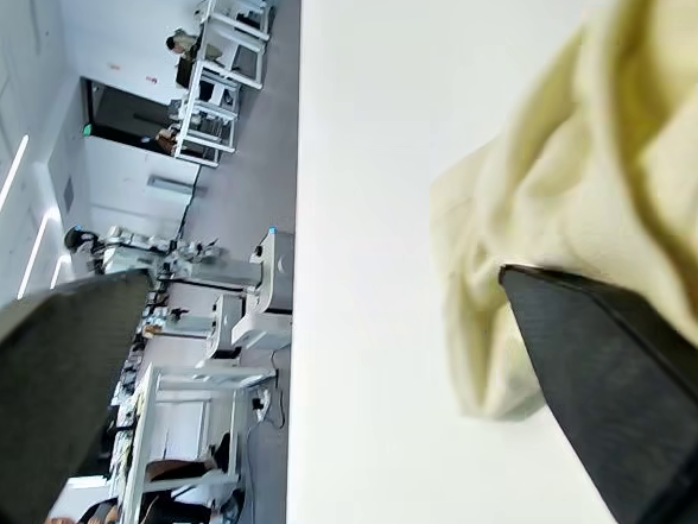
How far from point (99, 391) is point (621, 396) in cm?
9.3

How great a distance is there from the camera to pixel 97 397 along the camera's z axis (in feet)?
0.23

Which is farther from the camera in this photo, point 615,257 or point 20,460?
point 615,257

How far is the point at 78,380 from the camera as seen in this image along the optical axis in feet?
0.21

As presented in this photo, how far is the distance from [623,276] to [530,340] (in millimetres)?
23

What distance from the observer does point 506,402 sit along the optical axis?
0.413 ft

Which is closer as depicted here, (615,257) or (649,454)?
(649,454)

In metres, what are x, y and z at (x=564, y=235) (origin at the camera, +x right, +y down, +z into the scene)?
(0.053, -0.006, 0.087)

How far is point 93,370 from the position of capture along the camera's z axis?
70 millimetres

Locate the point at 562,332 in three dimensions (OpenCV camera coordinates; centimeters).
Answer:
(4.2, 1.4, 7.0)

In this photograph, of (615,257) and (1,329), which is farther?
(615,257)

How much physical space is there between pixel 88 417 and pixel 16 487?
0.02 m

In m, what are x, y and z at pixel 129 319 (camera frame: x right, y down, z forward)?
(-0.052, 0.014, 0.086)

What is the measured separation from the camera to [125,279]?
0.280 ft

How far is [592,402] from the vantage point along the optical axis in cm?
6.1

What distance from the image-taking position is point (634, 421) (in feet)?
0.17

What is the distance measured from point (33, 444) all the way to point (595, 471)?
8.9cm

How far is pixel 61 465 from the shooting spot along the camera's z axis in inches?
2.31

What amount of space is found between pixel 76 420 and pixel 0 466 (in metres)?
0.02

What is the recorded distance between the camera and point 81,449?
0.07 metres
